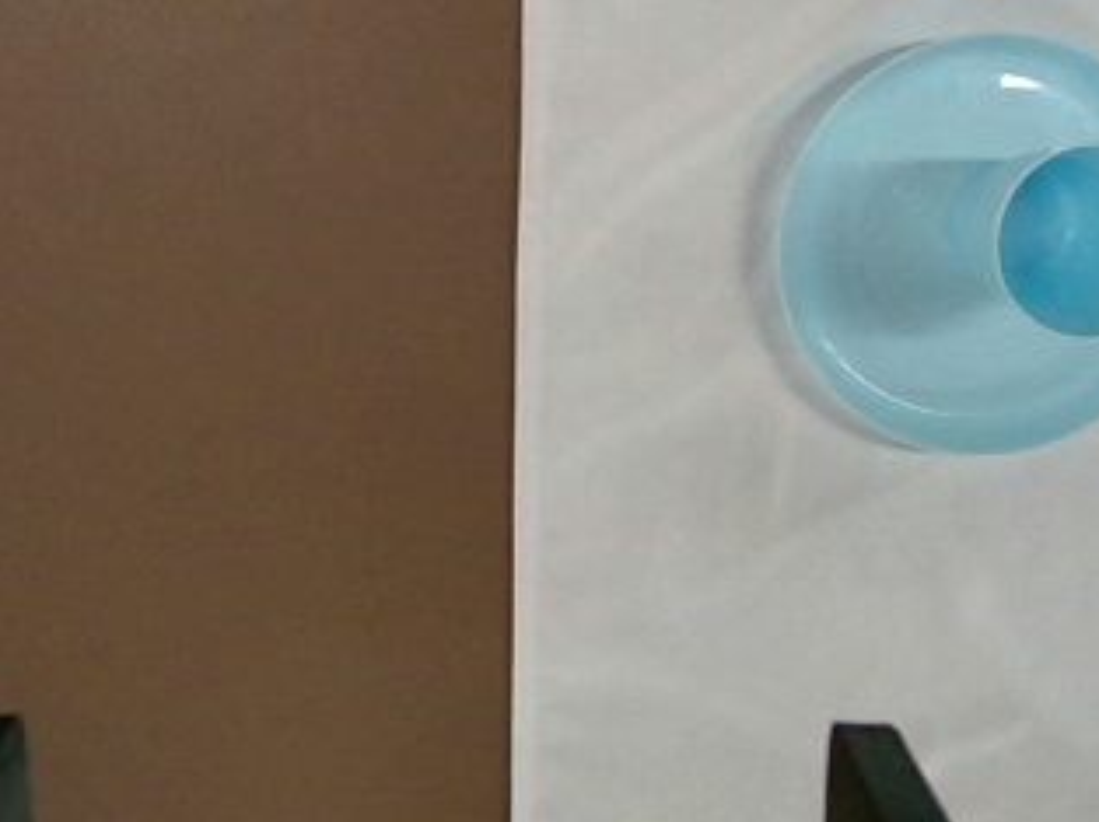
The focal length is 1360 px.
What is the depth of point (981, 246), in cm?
59.8
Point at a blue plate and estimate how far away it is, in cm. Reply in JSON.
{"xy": [985, 379], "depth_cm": 60.8}
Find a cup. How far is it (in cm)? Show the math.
Pixel: (1072, 236)
Edges: (1025, 155), (1025, 316)
Size in the image = 316 − 155 = 161 px
Physical size ≈ 7.0 cm
Distance = focal length × physical size / size in the image = 1360 × 7.0 / 161 = 59.1 cm
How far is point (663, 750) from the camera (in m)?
0.643
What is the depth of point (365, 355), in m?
0.618
